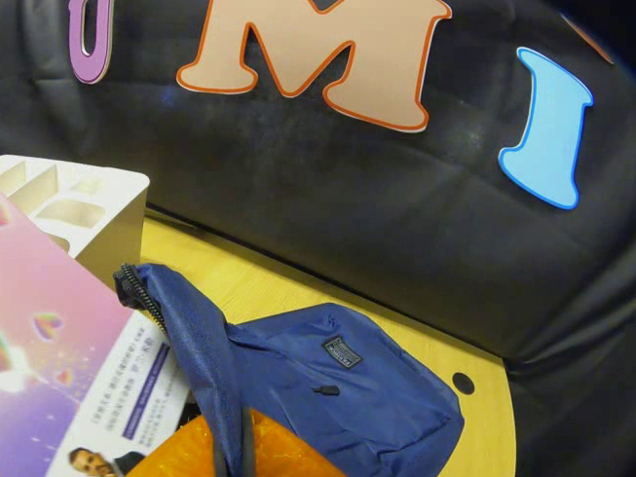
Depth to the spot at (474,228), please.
0.456 metres
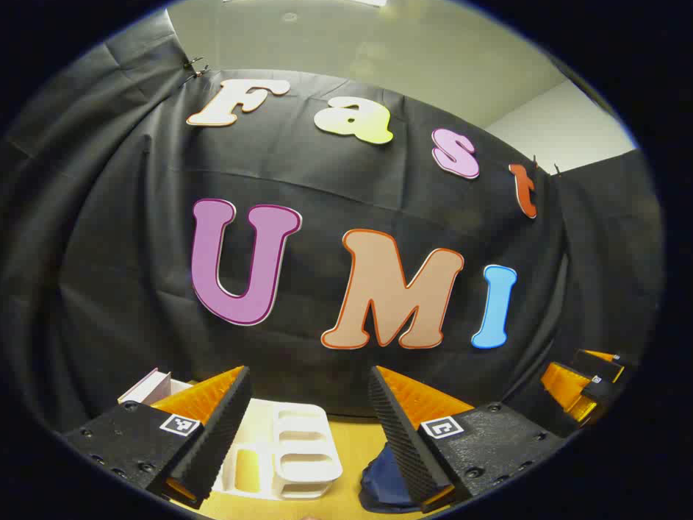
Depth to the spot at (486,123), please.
0.657 metres
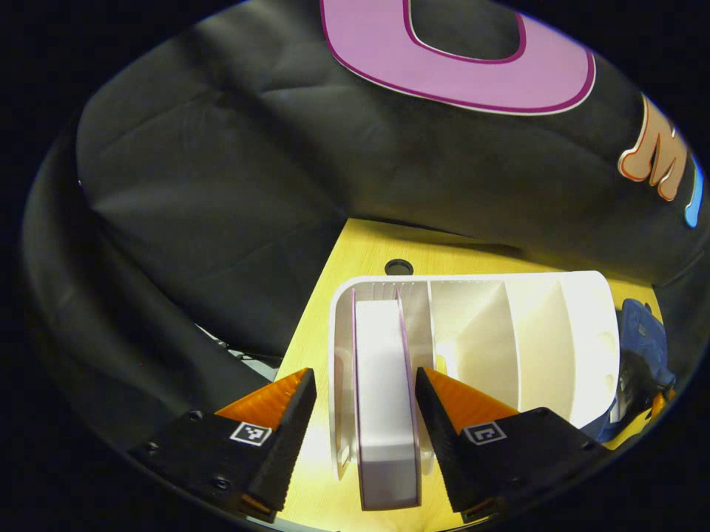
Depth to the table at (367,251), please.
0.475 metres
